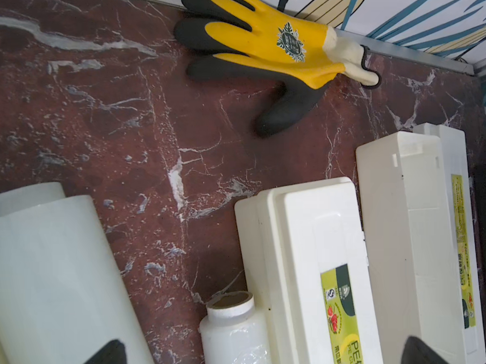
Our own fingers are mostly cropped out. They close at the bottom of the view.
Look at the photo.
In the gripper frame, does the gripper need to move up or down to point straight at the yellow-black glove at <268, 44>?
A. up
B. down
A. up
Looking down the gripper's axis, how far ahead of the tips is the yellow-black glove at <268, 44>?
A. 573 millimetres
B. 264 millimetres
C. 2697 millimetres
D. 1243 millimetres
B. 264 millimetres
